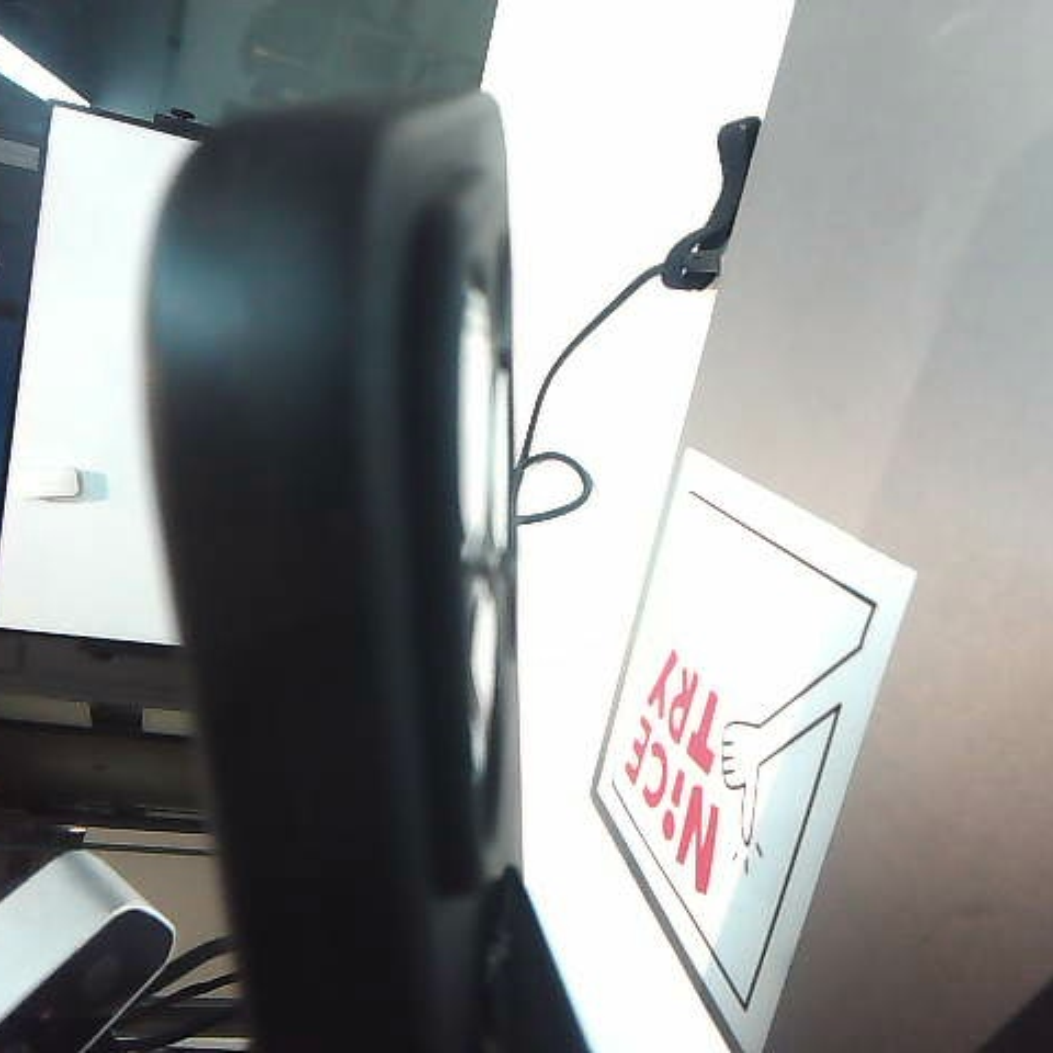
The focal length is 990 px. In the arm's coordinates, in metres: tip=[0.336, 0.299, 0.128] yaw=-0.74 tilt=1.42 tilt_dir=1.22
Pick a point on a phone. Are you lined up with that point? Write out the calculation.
Phone: at (323, 551)
Where the gripper would land if lowered vertically: (1050, 985)
Gap right in the picture ~ 0.045 m, ignoring height (the point only appears left of the landing spot because of the viewpoint)
Gap up in the picture ~ 0.009 m
Picture right, in the arm's axes = (cos(yaw), sin(yaw)) = (cos(-0.74), sin(-0.74)) = (0.738, -0.674)
Picture up, in the arm's axes = (-sin(yaw), cos(yaw)) = (0.674, 0.738)
Move = gap right * picture right + gap up * picture up = 0.045 * (0.738, -0.674) + 0.009 * (0.674, 0.738) = (0.039, -0.024) m
Target = tip + move = (0.336, 0.299) + (0.039, -0.024) = (0.375, 0.275) m
Length of the move = sqrt(0.039**2 + (-0.024)**2) = 0.046 m
Lined up (within 0.02 m)? 0.046 >= 0.02, so no
